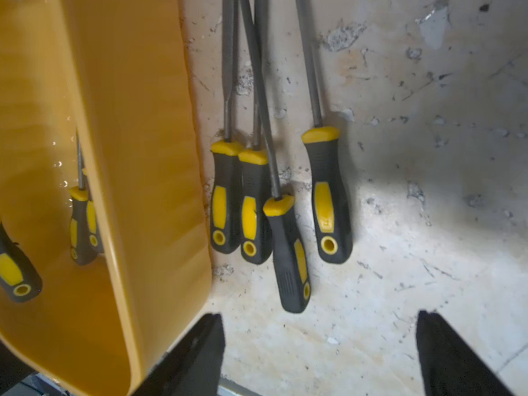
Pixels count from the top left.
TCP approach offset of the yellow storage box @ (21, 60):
14.2 cm.
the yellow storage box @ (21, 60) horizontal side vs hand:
Left.
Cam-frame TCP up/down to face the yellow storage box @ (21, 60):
Up.
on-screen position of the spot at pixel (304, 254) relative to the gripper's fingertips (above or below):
Above.
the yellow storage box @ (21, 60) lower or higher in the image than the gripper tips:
Higher.
